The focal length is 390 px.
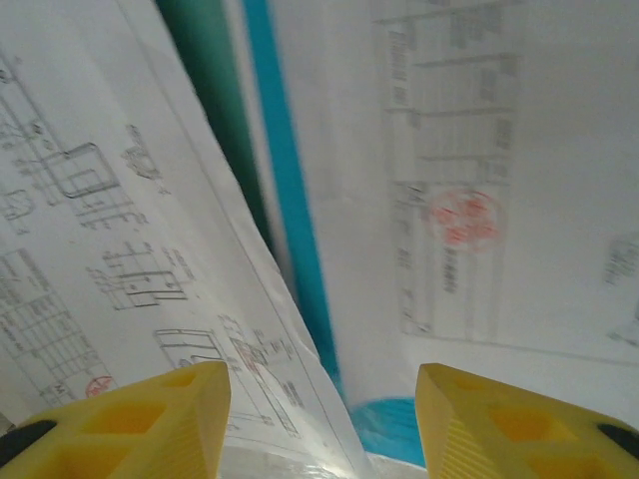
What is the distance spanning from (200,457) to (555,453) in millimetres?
60

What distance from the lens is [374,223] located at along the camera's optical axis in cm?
14.4

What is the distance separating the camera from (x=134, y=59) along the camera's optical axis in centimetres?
13.8

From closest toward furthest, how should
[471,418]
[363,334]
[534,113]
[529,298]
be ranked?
1. [471,418]
2. [534,113]
3. [529,298]
4. [363,334]

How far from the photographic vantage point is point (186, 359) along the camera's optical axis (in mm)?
236

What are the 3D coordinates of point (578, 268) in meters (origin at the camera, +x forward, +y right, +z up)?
(0.126, 0.084, -0.010)

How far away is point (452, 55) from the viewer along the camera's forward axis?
4.15 inches

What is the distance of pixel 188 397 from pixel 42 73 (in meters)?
0.157

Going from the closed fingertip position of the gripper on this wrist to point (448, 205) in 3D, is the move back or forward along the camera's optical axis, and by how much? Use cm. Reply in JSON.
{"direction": "forward", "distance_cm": 3.6}

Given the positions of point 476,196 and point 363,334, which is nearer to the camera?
point 476,196

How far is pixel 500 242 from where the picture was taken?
0.130m

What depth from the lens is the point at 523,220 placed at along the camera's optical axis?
124mm

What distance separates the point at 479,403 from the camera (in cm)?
7.0

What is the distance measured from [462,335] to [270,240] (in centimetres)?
8.9

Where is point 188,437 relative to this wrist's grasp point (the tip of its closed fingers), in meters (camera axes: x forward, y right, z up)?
(-0.027, -0.024, 0.000)

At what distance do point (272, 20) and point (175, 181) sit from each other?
7.8cm

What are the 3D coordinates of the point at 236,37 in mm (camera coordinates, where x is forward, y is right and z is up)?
(124, -26, 64)

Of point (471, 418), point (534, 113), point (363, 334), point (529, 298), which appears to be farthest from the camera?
point (363, 334)

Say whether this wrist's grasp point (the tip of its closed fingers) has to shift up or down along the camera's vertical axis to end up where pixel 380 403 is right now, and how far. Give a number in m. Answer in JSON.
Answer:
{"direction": "down", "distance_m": 0.053}

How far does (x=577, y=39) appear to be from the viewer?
94 millimetres

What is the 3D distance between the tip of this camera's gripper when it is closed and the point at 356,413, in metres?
0.145

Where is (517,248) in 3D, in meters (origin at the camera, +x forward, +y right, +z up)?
(0.130, 0.066, -0.003)

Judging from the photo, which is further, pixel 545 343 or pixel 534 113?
pixel 545 343

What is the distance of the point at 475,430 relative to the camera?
62 millimetres

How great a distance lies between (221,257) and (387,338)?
0.084 m

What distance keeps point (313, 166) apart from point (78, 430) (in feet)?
0.341
